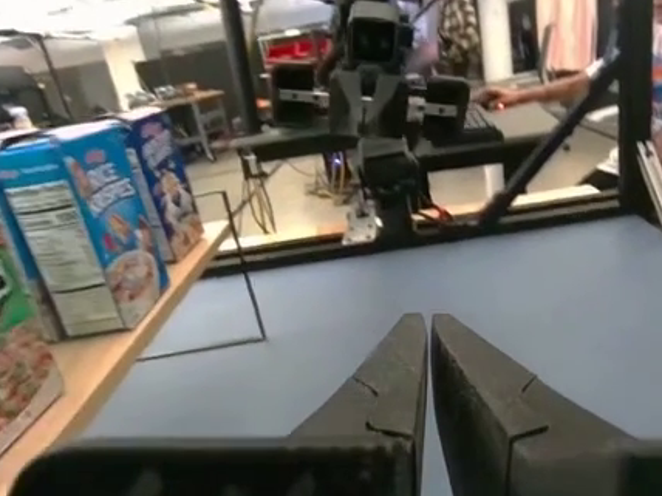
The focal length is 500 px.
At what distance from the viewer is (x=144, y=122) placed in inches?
16.57

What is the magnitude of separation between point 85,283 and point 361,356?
10.93 inches

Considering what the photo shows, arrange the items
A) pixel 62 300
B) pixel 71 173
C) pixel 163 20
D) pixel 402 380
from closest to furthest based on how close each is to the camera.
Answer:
pixel 402 380, pixel 71 173, pixel 62 300, pixel 163 20

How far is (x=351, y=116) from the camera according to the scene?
0.430 meters

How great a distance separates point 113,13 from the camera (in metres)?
4.952

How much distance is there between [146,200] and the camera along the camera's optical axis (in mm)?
408

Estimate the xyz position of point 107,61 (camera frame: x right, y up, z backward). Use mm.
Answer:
(-2059, 1741, -4859)

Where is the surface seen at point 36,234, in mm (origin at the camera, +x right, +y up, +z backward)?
(-168, 8, -305)

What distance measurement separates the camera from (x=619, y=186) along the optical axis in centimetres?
70.6

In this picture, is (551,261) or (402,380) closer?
(402,380)

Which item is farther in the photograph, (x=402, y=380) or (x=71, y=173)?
(x=71, y=173)

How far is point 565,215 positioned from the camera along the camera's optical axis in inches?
28.39

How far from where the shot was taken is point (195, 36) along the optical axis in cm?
508.8

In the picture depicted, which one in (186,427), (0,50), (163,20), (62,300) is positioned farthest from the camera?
(163,20)

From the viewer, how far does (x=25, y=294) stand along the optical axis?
255 mm

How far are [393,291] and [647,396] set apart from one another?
0.319 meters

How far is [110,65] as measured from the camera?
4.881 meters

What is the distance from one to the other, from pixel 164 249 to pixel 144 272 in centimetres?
8.2

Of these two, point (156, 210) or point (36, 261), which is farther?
point (156, 210)

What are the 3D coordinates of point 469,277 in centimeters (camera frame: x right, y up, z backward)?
(17.7, -3.7, -62.3)

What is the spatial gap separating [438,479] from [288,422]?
0.147 metres

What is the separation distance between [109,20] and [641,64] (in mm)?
5355

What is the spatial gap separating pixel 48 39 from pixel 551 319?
207.60 inches
